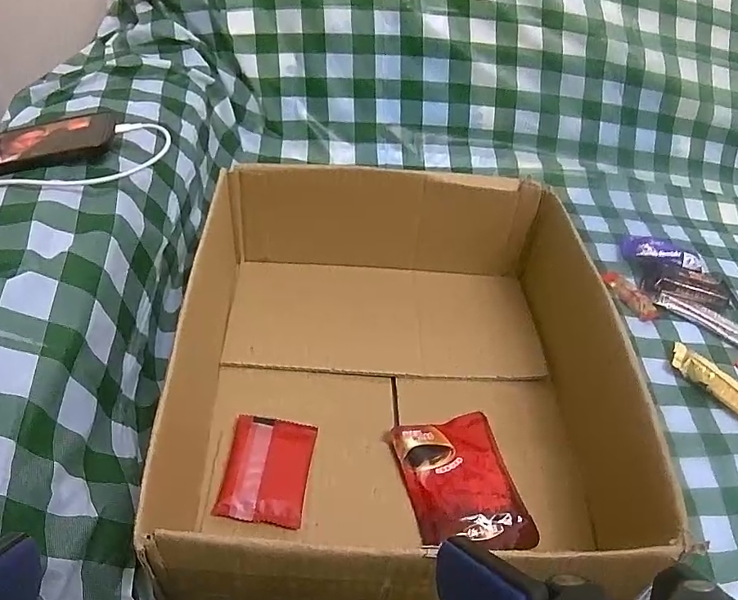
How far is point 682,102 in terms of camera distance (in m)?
0.743

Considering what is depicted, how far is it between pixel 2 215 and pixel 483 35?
0.599m

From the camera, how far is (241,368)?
457 millimetres

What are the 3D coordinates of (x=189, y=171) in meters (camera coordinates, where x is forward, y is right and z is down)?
(0.566, -0.169, -0.128)

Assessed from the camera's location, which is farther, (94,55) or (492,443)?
(94,55)

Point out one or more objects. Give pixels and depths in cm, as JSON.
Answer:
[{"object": "phone", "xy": [26, 149], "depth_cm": 43.1}, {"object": "flat red packet", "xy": [265, 468], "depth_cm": 38.0}]

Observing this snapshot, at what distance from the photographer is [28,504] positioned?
264 millimetres

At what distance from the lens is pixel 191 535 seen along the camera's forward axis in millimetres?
246

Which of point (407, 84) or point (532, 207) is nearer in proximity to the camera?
point (532, 207)

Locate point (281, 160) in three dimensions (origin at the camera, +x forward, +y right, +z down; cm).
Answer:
(75.2, -10.6, -17.7)

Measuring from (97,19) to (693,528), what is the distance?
106.2cm

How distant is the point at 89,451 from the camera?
0.334 meters

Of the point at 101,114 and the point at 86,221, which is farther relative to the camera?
the point at 101,114

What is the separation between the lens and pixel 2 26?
0.857 meters

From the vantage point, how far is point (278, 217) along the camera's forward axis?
528 mm

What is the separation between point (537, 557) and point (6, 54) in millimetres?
1113

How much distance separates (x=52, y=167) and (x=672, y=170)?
0.785 metres

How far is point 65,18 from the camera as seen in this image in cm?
87.0
